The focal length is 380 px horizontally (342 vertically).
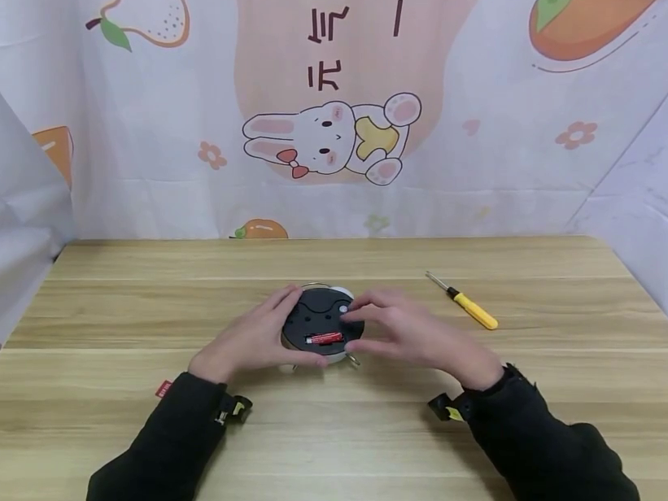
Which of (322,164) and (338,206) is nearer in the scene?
(322,164)

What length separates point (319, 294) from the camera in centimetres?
56.0

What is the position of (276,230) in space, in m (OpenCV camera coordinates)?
(-0.108, -0.041, 0.703)

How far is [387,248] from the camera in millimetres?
710

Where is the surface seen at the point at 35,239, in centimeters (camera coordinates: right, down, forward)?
(-49.7, -2.1, 58.1)

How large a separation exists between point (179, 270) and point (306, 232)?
242 mm

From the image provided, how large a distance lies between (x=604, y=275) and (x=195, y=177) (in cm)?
70.9

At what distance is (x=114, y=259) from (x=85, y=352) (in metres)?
0.20

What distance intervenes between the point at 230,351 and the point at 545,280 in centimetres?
53.9

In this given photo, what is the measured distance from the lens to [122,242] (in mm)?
686

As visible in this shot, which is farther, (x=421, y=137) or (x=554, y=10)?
(x=421, y=137)

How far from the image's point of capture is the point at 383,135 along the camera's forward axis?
54.6 cm

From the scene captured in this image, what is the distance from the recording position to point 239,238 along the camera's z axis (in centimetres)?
70.5

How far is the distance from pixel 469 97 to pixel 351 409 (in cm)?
47.4

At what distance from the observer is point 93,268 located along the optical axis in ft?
2.06

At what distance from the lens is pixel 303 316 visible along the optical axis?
537mm

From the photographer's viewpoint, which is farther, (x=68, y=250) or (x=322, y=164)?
(x=68, y=250)

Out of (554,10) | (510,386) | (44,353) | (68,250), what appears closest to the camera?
(510,386)

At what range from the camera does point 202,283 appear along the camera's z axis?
0.61 m

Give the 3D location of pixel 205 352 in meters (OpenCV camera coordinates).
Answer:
(-0.152, 0.134, 0.434)

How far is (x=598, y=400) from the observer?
0.53 m

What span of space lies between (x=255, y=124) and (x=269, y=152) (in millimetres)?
54

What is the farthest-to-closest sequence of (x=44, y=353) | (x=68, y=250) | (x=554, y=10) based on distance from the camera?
(x=68, y=250)
(x=44, y=353)
(x=554, y=10)
